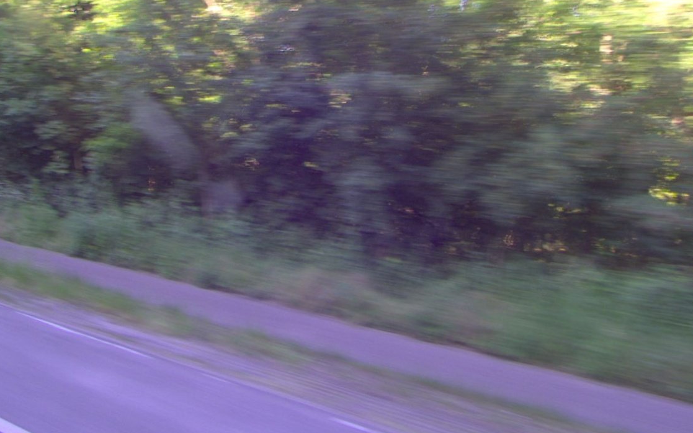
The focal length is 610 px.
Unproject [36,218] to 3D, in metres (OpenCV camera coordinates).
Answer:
(-6.71, 0.05, 12.75)

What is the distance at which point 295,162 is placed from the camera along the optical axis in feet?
38.3

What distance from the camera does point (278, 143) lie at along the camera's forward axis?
10.9 metres

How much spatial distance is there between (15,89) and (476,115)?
10579mm

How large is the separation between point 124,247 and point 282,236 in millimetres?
3024

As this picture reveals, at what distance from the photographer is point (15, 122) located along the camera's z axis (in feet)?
44.7

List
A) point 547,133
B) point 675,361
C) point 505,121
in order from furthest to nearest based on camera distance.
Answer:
point 505,121 > point 547,133 > point 675,361

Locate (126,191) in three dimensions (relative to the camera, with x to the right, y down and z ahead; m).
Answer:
(-5.03, -0.55, 13.57)

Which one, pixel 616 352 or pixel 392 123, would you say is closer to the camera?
pixel 616 352

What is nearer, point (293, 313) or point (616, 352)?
point (616, 352)

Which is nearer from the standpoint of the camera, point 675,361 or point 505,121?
point 675,361

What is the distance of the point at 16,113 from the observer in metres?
13.2

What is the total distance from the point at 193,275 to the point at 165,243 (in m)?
1.30

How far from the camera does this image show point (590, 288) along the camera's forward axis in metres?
8.11

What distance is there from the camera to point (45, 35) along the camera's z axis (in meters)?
12.2

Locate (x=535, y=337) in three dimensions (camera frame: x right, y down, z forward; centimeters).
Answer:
(236, 146, 795)

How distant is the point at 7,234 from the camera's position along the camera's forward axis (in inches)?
500

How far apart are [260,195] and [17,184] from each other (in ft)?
26.7

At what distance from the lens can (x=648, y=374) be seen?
7.38 m

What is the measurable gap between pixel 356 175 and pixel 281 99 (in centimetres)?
164

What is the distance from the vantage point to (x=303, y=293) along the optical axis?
9.58 metres

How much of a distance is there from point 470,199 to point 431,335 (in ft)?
7.63

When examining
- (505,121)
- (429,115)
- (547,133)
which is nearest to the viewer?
(547,133)
